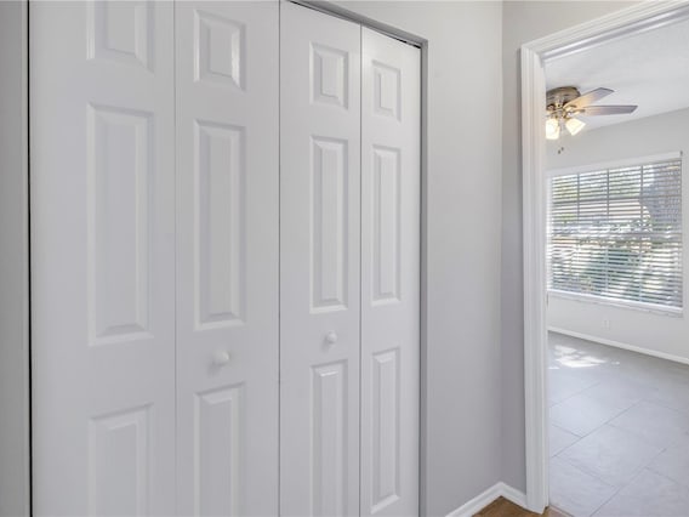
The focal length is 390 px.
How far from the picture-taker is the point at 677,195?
13.4ft

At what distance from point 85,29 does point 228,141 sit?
1.36 feet

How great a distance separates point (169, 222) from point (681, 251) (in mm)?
5017

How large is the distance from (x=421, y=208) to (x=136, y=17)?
1146mm

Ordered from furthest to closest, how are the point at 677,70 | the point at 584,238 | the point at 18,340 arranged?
the point at 584,238
the point at 677,70
the point at 18,340

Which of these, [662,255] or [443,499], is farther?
[662,255]

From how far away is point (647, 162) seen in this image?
428cm

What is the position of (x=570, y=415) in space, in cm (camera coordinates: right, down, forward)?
(170, 118, 292)

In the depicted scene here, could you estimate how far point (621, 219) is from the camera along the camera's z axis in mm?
4589

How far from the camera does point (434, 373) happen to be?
1.67 metres

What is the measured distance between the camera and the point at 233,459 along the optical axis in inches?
48.0

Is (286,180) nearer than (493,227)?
Yes

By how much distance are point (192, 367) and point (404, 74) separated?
132cm

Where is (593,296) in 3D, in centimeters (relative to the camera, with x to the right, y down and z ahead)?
(316, 48, 491)

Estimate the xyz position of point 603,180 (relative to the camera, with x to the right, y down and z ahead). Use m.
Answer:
(3.17, -0.96, 4.74)

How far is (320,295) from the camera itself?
4.55 feet

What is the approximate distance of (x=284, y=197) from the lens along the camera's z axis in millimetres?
1284

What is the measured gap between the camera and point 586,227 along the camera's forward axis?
4.97 m

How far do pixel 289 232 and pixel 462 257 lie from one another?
860 mm

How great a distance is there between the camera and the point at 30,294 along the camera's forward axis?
92 centimetres

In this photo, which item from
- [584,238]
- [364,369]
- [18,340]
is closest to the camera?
[18,340]

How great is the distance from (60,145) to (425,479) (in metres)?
1.74
